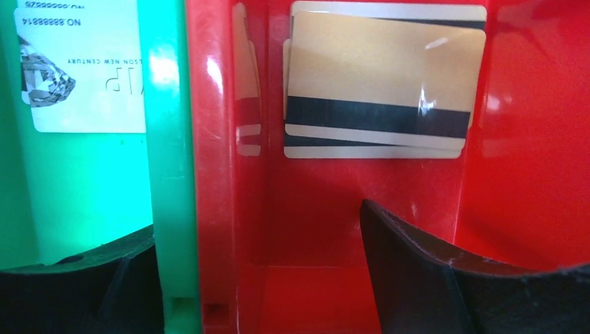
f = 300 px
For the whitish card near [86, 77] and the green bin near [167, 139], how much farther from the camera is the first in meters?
~0.063 m

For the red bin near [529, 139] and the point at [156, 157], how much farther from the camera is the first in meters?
~0.047 m

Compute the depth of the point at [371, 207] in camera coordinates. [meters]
~0.127 m

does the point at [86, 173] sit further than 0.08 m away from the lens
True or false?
True

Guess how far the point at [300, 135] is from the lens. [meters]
~0.139 m

